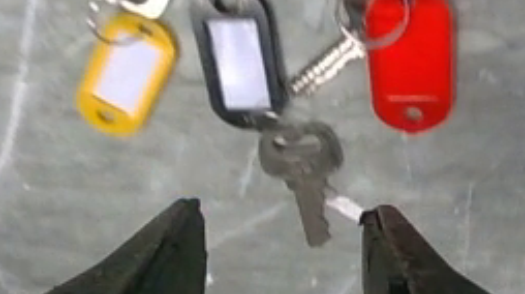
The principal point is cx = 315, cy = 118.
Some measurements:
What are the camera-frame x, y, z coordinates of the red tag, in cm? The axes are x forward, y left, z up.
(20.9, -2.4, 2.6)
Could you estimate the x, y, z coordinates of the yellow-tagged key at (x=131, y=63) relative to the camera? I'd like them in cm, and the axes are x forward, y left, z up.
(23.6, 5.3, 1.6)
